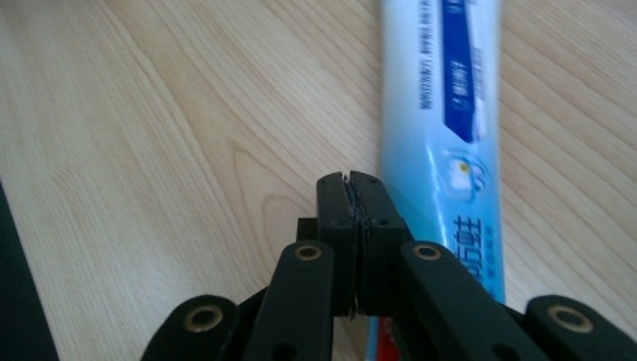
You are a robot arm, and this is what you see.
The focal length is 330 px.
Looking at this photo, is the spot at pixel (149,21) farther from the camera than the spot at pixel (546,47)? Answer yes or no.
Yes.
Do you have the tube in sight? Answer yes or no.
Yes.
does the spot at pixel (467,221) sit closer to the lens than the spot at pixel (65,242) does
Answer yes or no.
Yes.
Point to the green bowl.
I can't tell, because I don't see any green bowl.
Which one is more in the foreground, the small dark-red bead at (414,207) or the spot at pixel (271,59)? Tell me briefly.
I can't spot any small dark-red bead.
